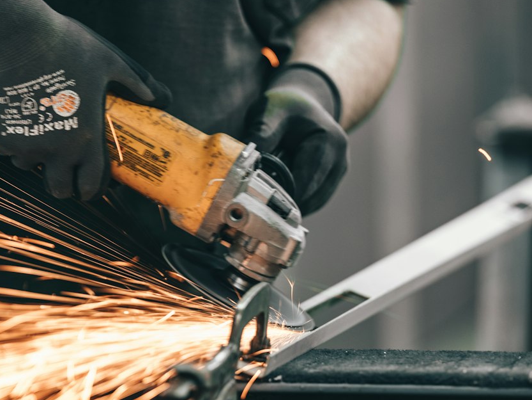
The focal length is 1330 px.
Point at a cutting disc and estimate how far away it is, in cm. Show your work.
Pixel: (220, 285)
Edge pixels: (162, 251), (314, 326)
Size in pixels = √((314 - 162)² + (326 - 251)²) = 169 px
True size ≈ 11.8 cm
Depth = focal length · true size / size in pixels = 1330 · 11.8 / 169 = 92.9 cm
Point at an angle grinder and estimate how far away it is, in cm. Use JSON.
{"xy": [197, 198], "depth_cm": 88.2}
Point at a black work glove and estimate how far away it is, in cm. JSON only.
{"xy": [40, 78], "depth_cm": 86.5}
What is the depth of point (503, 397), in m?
0.772
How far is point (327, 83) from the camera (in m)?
1.072
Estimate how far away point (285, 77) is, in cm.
105.4
